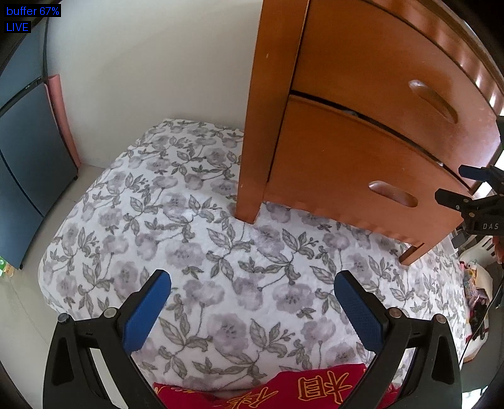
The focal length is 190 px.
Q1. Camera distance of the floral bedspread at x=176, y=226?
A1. 37.8 cm

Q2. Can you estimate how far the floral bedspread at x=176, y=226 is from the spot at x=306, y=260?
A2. 27.3 cm

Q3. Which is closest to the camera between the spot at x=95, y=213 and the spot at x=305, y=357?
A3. the spot at x=305, y=357

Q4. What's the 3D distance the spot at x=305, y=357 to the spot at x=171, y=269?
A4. 28.8 cm

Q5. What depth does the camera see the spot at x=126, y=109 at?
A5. 65.5 cm

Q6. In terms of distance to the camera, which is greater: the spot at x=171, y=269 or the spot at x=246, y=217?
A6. the spot at x=246, y=217

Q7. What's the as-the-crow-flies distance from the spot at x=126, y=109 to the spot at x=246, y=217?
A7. 80.0 cm

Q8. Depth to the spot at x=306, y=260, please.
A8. 37.2 cm

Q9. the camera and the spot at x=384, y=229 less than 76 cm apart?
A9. yes

